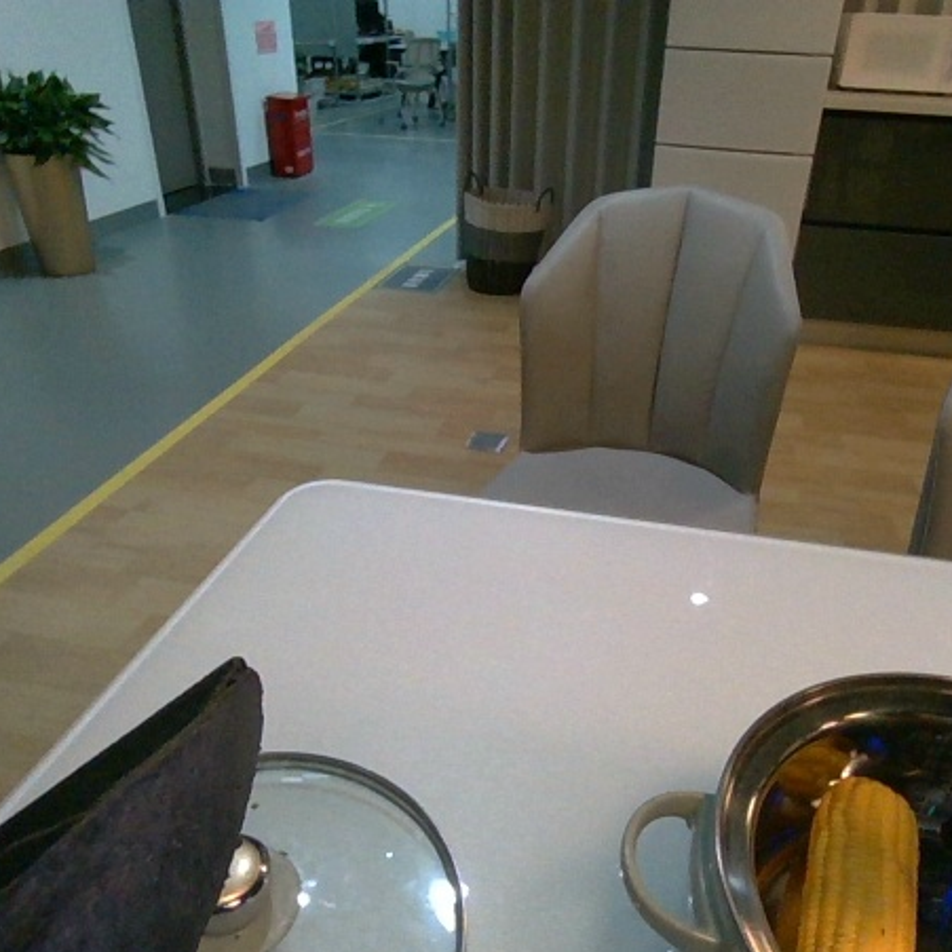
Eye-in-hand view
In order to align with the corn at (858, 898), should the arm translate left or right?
right
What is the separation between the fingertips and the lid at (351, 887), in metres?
0.420 metres
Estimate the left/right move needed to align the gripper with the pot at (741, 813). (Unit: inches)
right by 3.2 inches
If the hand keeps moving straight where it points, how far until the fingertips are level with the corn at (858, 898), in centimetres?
14.5 centimetres
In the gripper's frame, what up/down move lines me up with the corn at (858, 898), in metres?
down by 0.240 metres
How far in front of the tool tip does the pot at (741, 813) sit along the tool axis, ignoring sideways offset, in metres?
0.170 metres
